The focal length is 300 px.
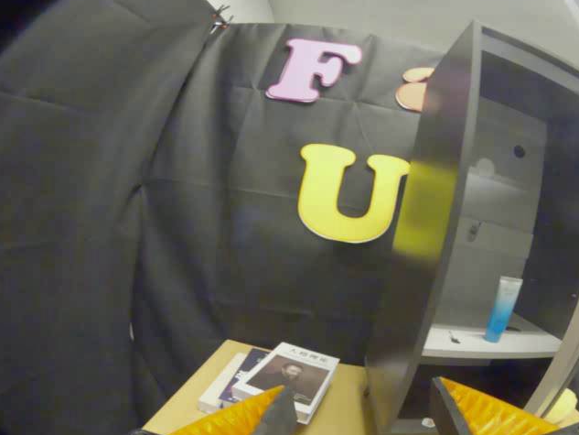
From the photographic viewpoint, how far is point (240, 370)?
0.614 meters

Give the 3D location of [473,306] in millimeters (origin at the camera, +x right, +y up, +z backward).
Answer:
(474, -262, -621)

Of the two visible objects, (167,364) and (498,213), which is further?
(167,364)

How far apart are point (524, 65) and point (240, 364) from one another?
102.9cm

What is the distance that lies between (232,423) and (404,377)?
38.4 cm

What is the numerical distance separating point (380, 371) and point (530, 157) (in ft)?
2.534

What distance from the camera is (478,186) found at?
2.096ft

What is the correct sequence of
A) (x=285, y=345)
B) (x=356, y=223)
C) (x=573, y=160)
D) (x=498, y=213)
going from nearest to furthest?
(x=573, y=160)
(x=498, y=213)
(x=285, y=345)
(x=356, y=223)

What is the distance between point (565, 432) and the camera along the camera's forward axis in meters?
0.034

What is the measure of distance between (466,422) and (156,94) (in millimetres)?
1159

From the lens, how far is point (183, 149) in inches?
38.87

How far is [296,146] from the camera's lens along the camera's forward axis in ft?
3.170

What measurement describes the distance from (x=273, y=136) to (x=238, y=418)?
0.970m

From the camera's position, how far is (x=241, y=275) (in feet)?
3.132

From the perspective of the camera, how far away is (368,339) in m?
0.893

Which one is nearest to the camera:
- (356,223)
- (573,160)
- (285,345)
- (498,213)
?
(573,160)

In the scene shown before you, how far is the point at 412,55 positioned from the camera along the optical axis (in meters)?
0.947

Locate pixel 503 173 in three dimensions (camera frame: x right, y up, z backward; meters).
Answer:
(0.562, 0.155, -0.626)

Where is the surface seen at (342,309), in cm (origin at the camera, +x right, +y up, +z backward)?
(16.7, -34.2, -90.7)

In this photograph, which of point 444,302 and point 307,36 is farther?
point 307,36

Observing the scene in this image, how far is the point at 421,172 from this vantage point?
561mm

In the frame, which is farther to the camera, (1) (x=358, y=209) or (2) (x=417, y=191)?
(1) (x=358, y=209)

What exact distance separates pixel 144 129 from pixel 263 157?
45.3 centimetres
